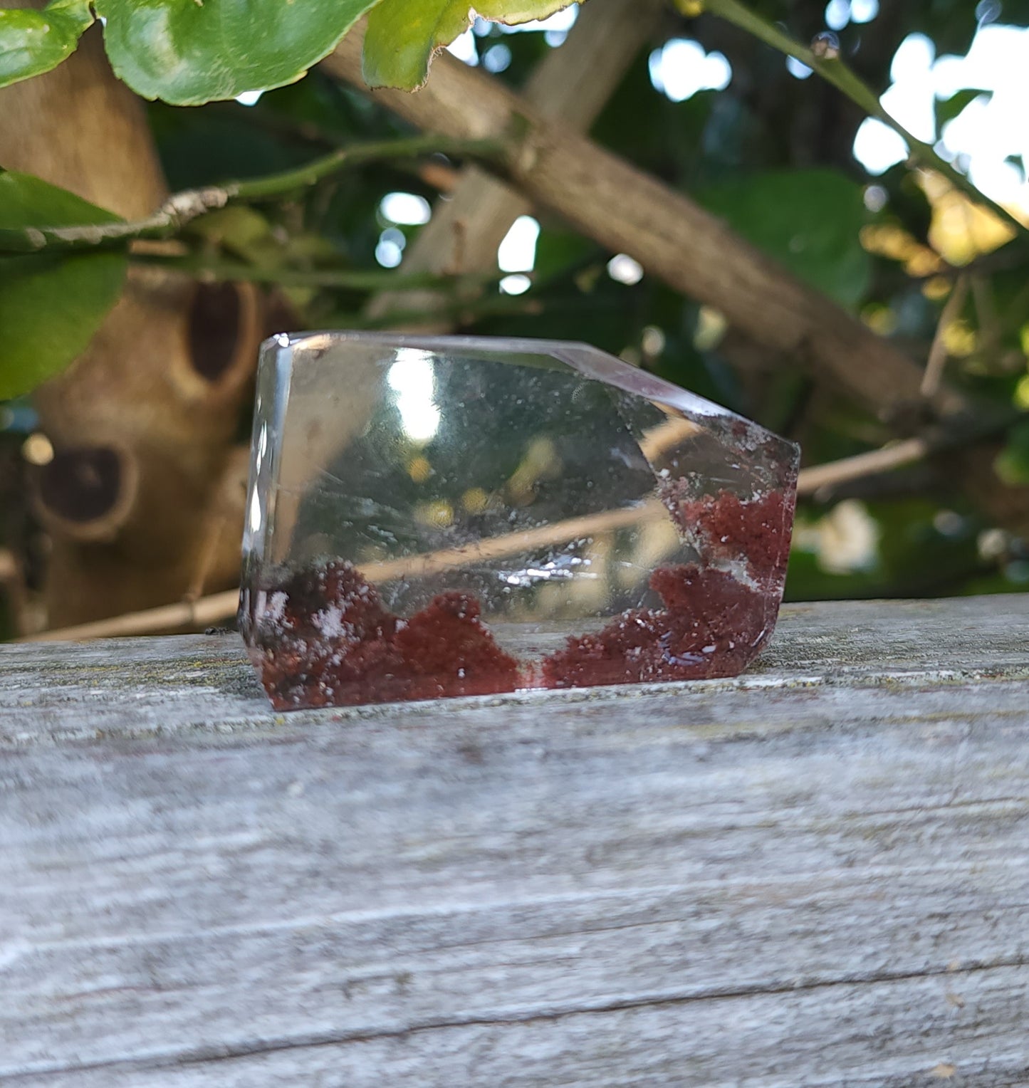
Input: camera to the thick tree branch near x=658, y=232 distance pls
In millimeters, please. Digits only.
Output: 308
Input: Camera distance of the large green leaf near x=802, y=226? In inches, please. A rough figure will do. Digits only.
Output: 13
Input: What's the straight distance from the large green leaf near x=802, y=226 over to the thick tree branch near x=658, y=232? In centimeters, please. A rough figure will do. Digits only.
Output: 5
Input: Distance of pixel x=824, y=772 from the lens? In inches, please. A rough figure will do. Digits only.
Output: 7
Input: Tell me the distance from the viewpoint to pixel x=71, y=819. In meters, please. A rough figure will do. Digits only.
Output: 0.18
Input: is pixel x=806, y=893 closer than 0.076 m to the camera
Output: nope
